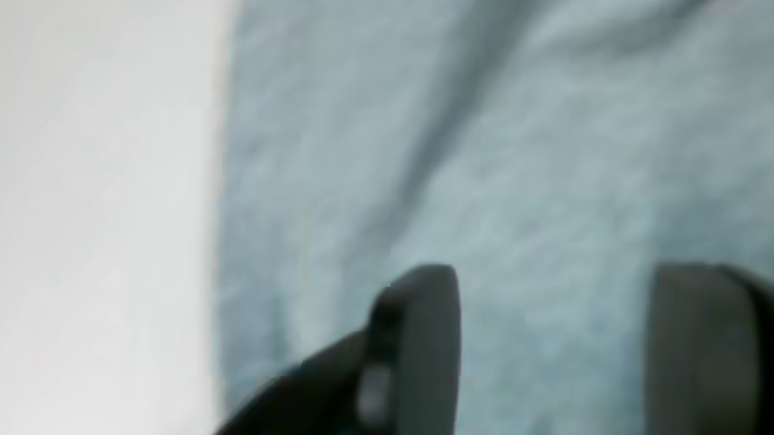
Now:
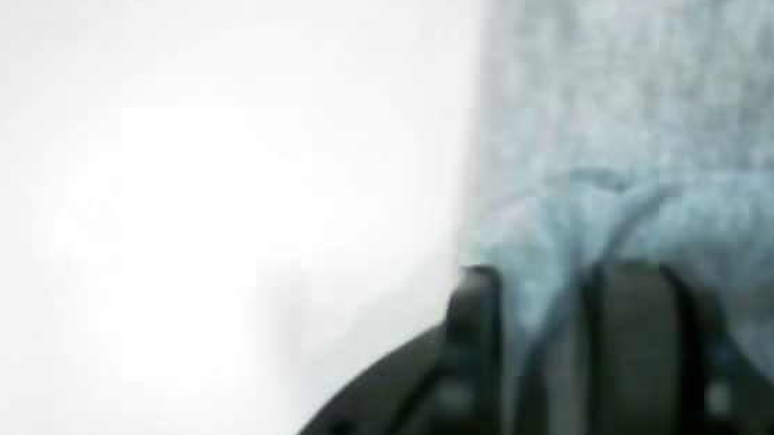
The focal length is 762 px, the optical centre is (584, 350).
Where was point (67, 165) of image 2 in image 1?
out of view
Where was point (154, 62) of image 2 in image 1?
[173, 379]
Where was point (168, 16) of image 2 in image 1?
[191, 354]
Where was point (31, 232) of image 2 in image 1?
out of view
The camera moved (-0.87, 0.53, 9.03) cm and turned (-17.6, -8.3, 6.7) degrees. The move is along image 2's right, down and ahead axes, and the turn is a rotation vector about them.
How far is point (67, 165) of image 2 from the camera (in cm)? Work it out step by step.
Match in image 1: out of view, so can't triangulate
Depth ≈ 15.3 cm
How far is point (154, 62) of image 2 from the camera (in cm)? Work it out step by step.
Match in image 1: (173, 379)
Lens distortion: small
Corrected for the turn = (173, 379) rotated by (17.6, 8.3, -6.7) degrees = (290, 187)
Parallax in x = 290 - 154 = 136 px
Pixels from centre = 290 - 584 = -294 px
Depth = (focal length · move right - pixels from centre · move ahead) / parallax = (762 · (-0.87) - (-294) · 9.03) / 136 = (-662.94 - (-2654.82)) / 136 = 1991.88 / 136 = 14.6 cm
